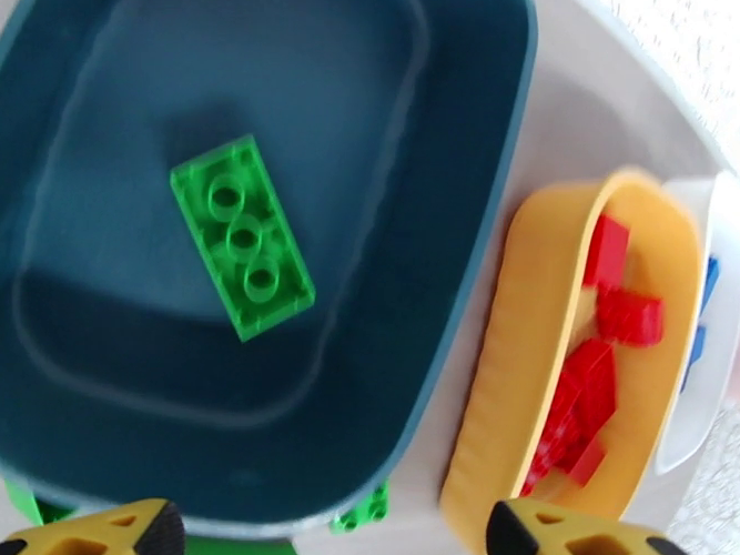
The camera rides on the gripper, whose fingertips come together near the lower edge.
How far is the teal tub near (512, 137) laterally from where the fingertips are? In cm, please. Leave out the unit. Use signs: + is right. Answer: 6.5
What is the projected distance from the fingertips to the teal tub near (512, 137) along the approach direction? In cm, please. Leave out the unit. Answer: 9.9
